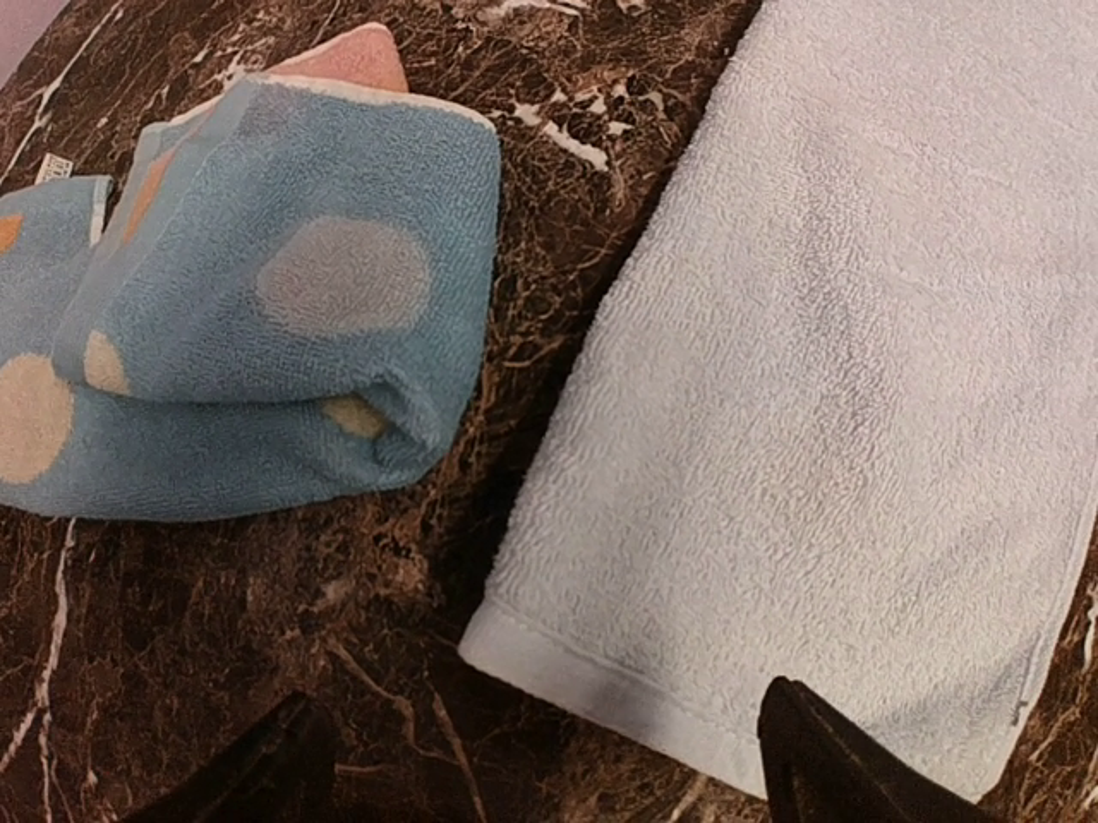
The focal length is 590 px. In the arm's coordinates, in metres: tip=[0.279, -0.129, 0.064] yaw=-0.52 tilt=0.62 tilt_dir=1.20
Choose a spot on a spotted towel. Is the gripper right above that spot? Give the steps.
Spotted towel: pixel (294, 328)
Going straight down, the gripper lands at: (565, 670)
Error right in the image ≈ -0.060 m
Error up in the image ≈ 0.081 m
Image right, in the arm's axes = (cos(yaw), sin(yaw)) = (cos(-0.52), sin(-0.52)) = (0.868, -0.497)
Image up, in the arm's axes = (-sin(yaw), cos(yaw)) = (0.497, 0.868)
Move = error right * image right + error up * image up = -0.060 * (0.868, -0.497) + 0.081 * (0.497, 0.868) = (-0.012, 0.100) m
New position = tip + move = (0.279, -0.129) + (-0.012, 0.100) = (0.267, -0.029) m
Distance to move = sqrt((-0.012)^2 + 0.100^2) = 0.101 m
Lined up (within 0.02 m)? 0.101 >= 0.02, so no
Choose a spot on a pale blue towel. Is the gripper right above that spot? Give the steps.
Pale blue towel: pixel (841, 343)
Going straight down, the gripper lands at: (565, 670)
Error right in the image ≈ 0.077 m
Error up in the image ≈ 0.081 m
Image right, in the arm's axes = (cos(yaw), sin(yaw)) = (cos(-0.52), sin(-0.52)) = (0.868, -0.497)
Image up, in the arm's axes = (-sin(yaw), cos(yaw)) = (0.497, 0.868)
Move = error right * image right + error up * image up = 0.077 * (0.868, -0.497) + 0.081 * (0.497, 0.868) = (0.107, 0.032) m
New position = tip + move = (0.279, -0.129) + (0.107, 0.032) = (0.386, -0.097) m
Distance to move = sqrt(0.107^2 + 0.032^2) = 0.112 m
Lined up (within 0.02 m)? 0.112 >= 0.02, so no
